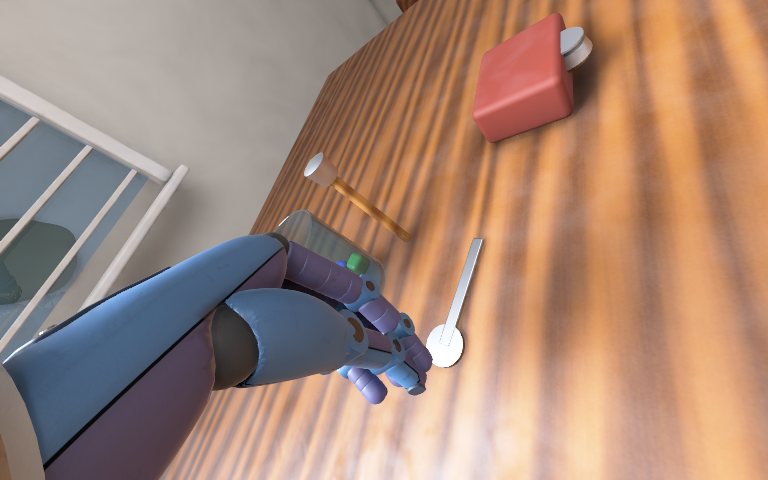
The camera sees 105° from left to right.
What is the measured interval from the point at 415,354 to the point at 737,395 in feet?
0.541

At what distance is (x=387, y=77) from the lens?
0.693 meters

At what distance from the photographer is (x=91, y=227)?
2.861 feet

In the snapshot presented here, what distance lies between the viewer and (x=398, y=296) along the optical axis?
340mm

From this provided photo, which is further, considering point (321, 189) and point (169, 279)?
point (321, 189)

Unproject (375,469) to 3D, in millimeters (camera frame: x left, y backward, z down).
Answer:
(7, -260, 201)

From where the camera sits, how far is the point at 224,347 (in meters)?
0.075

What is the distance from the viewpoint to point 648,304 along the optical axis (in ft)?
0.632

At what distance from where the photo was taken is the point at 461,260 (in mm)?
306

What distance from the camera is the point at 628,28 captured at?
0.308 m

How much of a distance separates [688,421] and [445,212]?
0.252 metres

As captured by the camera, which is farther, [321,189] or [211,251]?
[321,189]

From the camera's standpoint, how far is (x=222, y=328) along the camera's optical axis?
0.250ft

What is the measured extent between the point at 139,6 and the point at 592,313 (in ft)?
5.708

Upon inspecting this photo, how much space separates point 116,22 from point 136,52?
0.106 metres

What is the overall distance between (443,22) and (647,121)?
0.535 m

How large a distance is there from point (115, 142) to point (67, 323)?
4.062 feet

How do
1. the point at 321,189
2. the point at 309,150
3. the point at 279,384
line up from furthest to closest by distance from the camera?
the point at 309,150 > the point at 321,189 > the point at 279,384

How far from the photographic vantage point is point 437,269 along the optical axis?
322 millimetres

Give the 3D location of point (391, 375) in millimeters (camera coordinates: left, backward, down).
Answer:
(-4, -160, 73)

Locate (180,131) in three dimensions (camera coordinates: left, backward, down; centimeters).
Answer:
(82.6, -120.7, -44.0)

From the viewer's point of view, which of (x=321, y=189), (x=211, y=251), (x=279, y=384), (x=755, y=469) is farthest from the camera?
(x=321, y=189)
